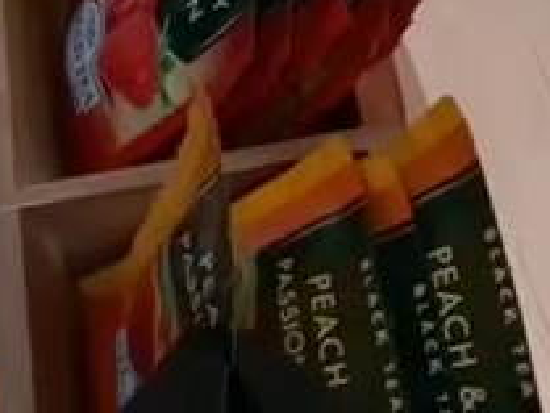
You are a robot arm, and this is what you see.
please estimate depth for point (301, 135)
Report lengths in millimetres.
150 mm

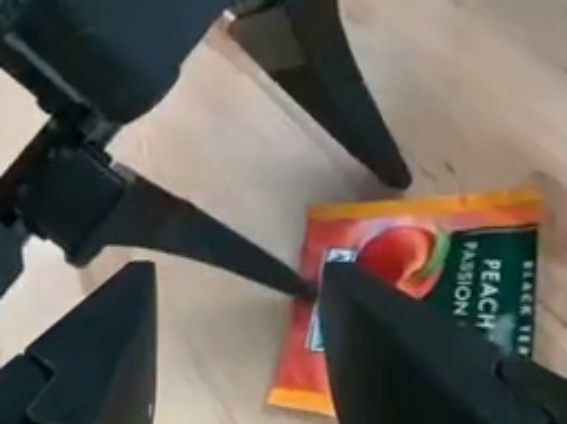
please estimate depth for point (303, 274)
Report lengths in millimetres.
237 mm

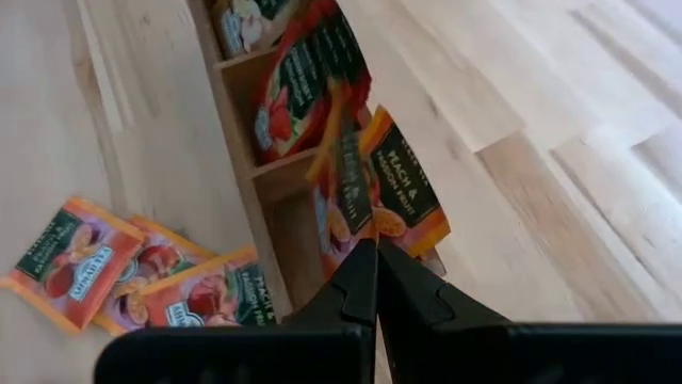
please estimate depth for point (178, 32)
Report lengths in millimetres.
286 mm

